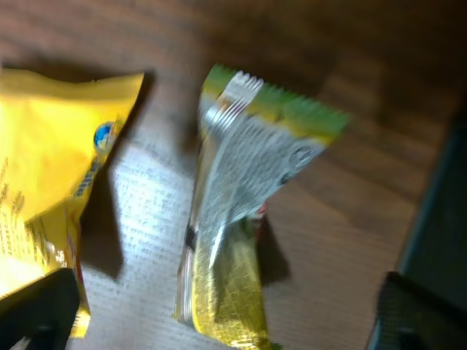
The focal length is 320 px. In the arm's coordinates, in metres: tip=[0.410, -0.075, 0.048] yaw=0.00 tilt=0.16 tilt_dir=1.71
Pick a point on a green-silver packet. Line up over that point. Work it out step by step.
Green-silver packet: at (238, 203)
Where the gripper would land: (225, 246)
Offset right in the image ≈ 0.005 m
Offset up in the image ≈ 0.019 m
Image right, in the arm's axes = (cos(yaw), sin(yaw)) = (cos(0.00), sin(0.00)) = (1.000, 0.000)
Image up, in the arm's axes = (-sin(yaw), cos(yaw)) = (0.000, 1.000)
Move = offset right × image right + offset up × image up = 0.005 × (1.000, 0.000) + 0.019 × (0.000, 1.000) = (0.005, 0.019) m
New position = tip + move = (0.410, -0.075) + (0.005, 0.019) = (0.415, -0.056) m
Length of the move = √(0.005² + 0.019²) = 0.01965 m
Lined up before the move (within 0.02 m)? 0.01965 < 0.02, so yes
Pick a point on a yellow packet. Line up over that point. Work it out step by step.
Yellow packet: at (35, 185)
Where the gripper would land: (225, 246)
Offset right in the image ≈ -0.068 m
Offset up in the image ≈ 0.023 m
Image right, in the arm's axes = (cos(yaw), sin(yaw)) = (cos(0.00), sin(0.00)) = (1.000, 0.000)
Image up, in the arm's axes = (-sin(yaw), cos(yaw)) = (0.000, 1.000)
Move = offset right × image right + offset up × image up = -0.068 × (1.000, 0.000) + 0.023 × (0.000, 1.000) = (-0.068, 0.023) m
New position = tip + move = (0.410, -0.075) + (-0.068, 0.023) = (0.342, -0.052) m
Length of the move = √((-0.068)² + 0.023²) = 0.072 m
Lined up before the move (within 0.02 m)? 0.072 ≥ 0.02, so no
